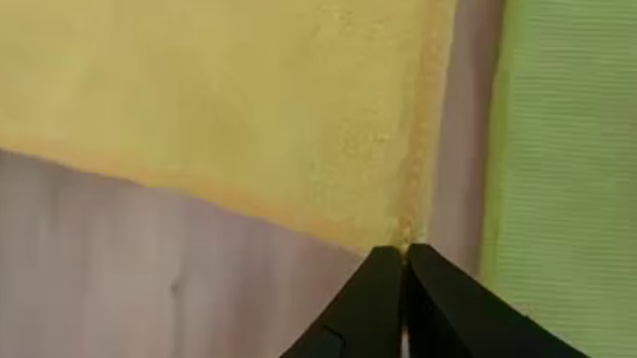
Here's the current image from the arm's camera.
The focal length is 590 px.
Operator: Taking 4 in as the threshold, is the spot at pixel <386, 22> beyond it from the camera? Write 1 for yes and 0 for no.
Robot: 1
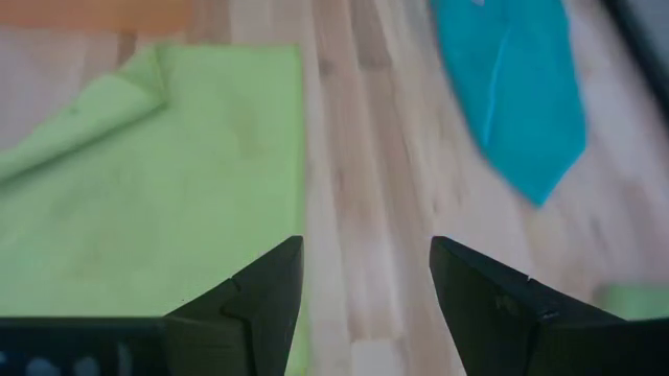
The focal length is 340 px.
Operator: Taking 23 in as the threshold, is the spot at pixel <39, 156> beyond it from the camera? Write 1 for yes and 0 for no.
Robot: 0
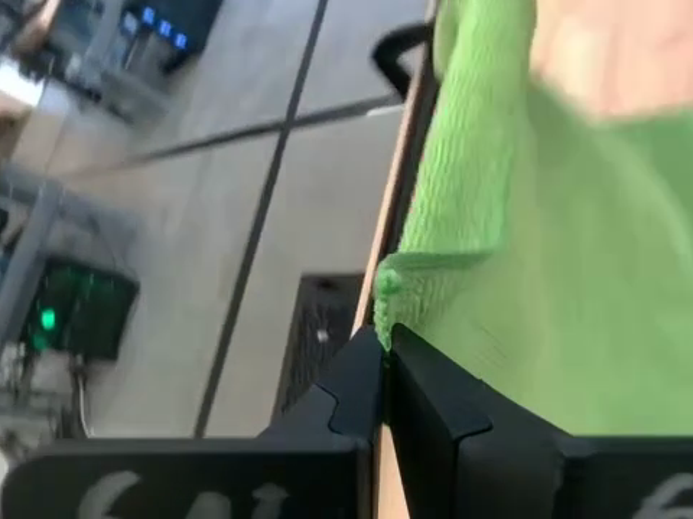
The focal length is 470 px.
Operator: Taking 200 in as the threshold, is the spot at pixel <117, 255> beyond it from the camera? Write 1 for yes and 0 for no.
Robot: 0
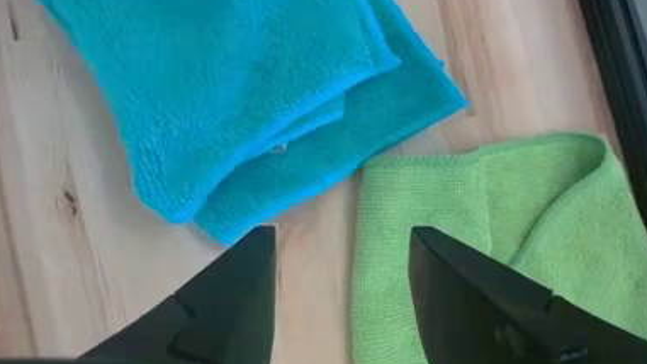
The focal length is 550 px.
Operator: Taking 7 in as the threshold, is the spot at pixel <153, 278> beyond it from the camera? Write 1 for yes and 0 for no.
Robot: 1
